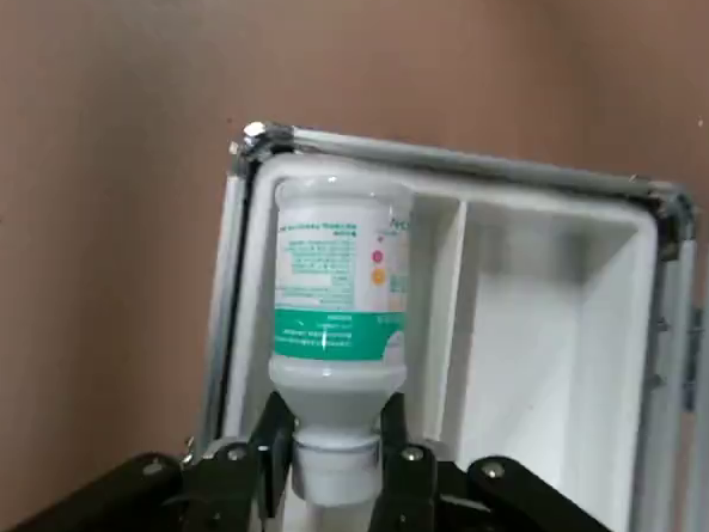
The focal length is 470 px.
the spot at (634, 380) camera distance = 16.4 centimeters.
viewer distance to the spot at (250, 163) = 15.1 centimeters.
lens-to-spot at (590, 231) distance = 17.4 centimeters.
